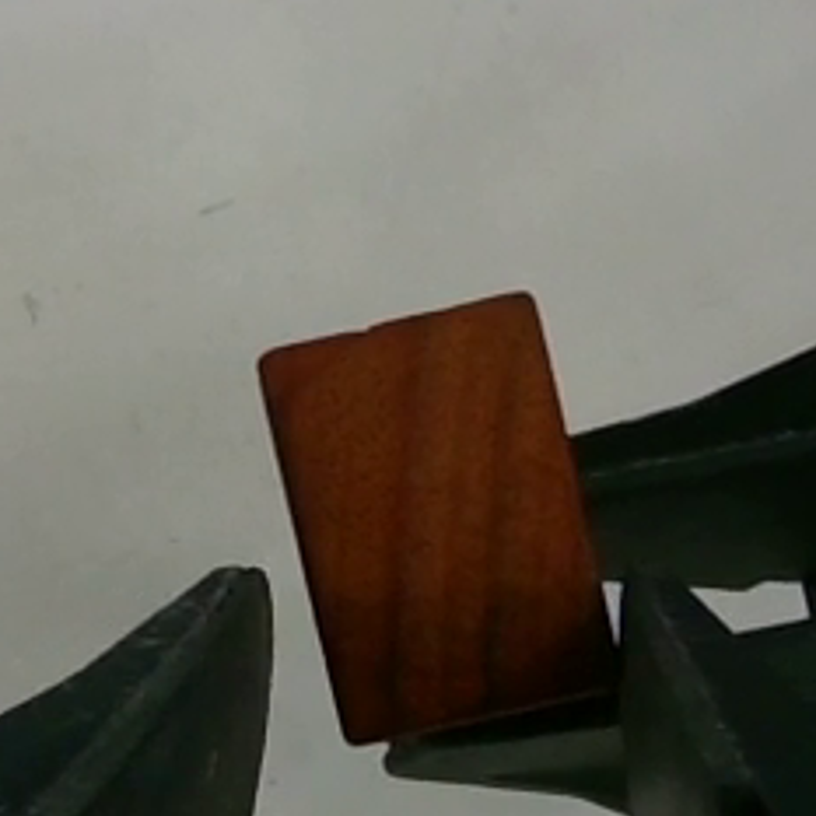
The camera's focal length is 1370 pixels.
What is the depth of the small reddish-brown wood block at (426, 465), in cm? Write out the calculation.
True span ≈ 4.6 cm
Edge pixels: (393, 322), (486, 717)
Span in the image = √((486 − 393)² + (717 − 322)²) = 406 px
Distance from the camera = focal length × true span ÷ span in the image = 1370 × 4.6 ÷ 406 = 15.5 cm
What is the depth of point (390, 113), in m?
0.448
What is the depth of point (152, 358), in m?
0.367
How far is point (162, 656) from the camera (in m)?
0.114
